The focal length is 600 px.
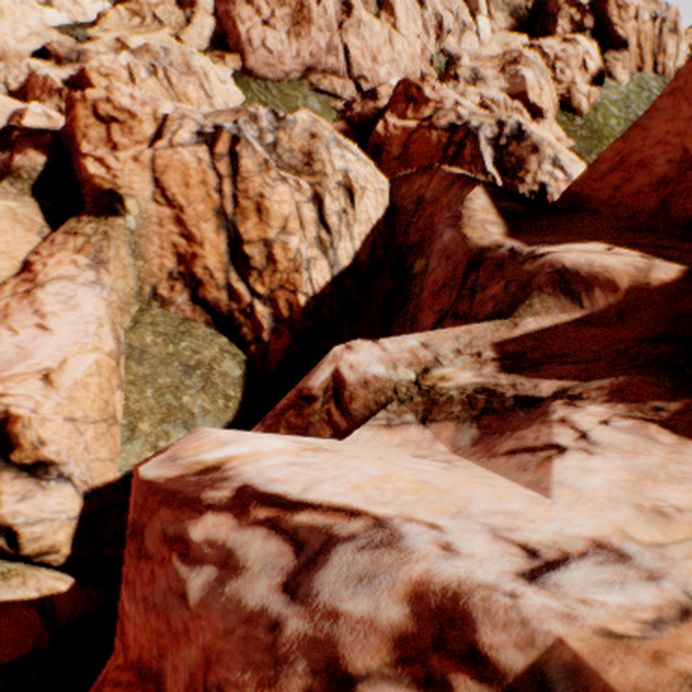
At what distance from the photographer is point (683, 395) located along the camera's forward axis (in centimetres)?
908

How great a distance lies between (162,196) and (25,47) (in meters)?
14.3

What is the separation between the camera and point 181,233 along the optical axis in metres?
21.8

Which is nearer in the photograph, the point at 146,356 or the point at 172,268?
the point at 146,356

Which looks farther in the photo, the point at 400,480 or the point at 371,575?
the point at 400,480

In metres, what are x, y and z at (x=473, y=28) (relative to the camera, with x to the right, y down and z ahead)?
(9.95, -23.89, 46.40)

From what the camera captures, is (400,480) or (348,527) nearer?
(348,527)

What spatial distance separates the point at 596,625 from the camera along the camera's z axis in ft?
12.8

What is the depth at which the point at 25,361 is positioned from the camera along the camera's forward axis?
16.0 metres

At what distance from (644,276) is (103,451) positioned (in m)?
14.2

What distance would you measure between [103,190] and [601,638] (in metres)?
21.5

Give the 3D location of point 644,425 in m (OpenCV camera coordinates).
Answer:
(4.57, 1.21, 8.54)

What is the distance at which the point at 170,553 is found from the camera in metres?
5.74

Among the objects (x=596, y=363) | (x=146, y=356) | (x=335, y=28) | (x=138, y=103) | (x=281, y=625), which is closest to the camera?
(x=281, y=625)

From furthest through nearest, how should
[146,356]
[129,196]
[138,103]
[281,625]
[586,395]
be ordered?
[138,103] > [129,196] > [146,356] > [586,395] > [281,625]

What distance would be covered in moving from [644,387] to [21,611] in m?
12.4

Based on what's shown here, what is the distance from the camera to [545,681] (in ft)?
11.4

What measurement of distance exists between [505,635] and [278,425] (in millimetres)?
9113

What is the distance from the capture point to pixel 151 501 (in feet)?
21.1

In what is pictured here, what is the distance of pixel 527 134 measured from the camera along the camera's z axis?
28.2 metres

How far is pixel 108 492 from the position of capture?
51.2 ft

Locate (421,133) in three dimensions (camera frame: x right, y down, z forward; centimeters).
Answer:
(379, -1012, 2926)

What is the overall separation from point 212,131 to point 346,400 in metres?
14.3
